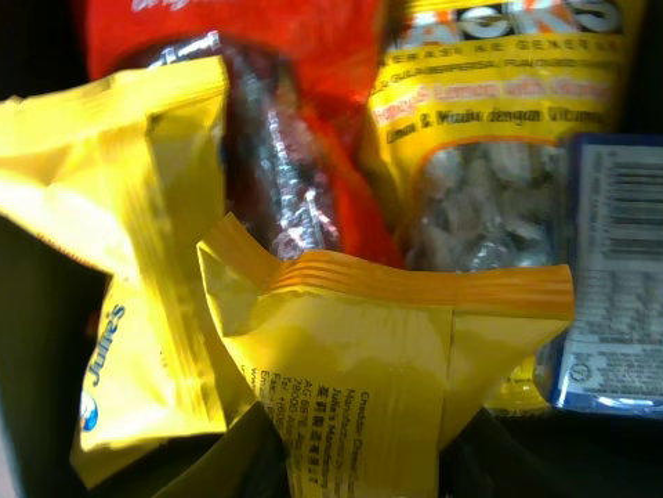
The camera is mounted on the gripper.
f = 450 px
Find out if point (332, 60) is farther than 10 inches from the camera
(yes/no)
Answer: No
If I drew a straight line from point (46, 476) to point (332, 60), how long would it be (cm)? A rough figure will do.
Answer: 14 centimetres or so.
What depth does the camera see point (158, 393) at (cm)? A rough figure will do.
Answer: That's 12 centimetres.
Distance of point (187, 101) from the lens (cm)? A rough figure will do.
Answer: Point (187, 101) sits about 11 centimetres away.
